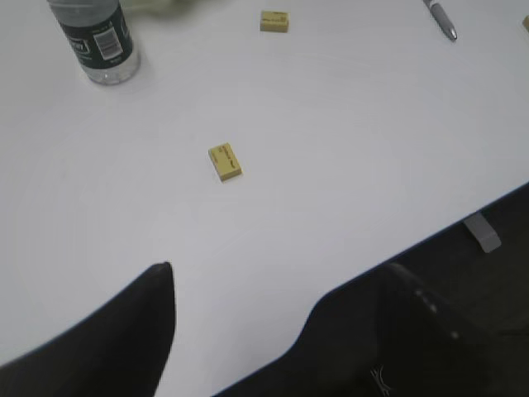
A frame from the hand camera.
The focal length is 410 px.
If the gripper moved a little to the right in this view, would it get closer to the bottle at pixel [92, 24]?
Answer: no
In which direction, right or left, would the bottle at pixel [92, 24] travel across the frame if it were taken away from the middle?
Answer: left
